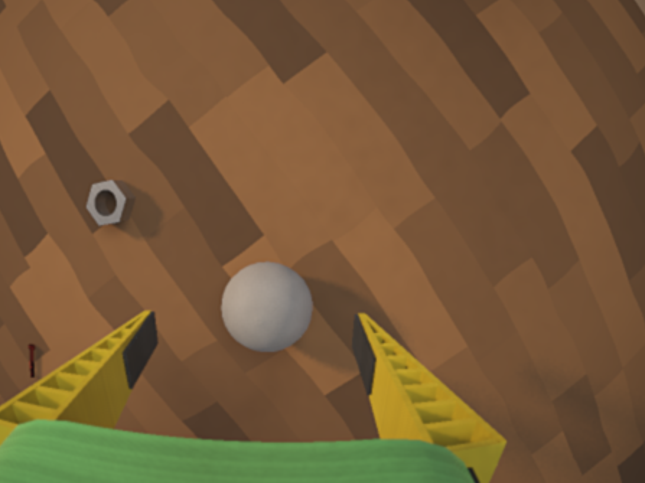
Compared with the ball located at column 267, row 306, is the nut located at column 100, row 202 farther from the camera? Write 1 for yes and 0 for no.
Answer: 1
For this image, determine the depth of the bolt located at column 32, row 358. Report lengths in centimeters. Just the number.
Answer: 23.9
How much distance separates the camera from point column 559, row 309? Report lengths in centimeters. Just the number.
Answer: 23.3
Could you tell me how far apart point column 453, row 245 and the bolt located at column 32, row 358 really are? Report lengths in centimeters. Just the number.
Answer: 30.8
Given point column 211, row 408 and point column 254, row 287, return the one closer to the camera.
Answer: point column 254, row 287
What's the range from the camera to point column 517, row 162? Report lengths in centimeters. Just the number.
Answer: 22.2
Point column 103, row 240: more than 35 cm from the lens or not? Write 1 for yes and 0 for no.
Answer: 0
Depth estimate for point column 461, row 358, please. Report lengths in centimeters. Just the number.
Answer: 23.8
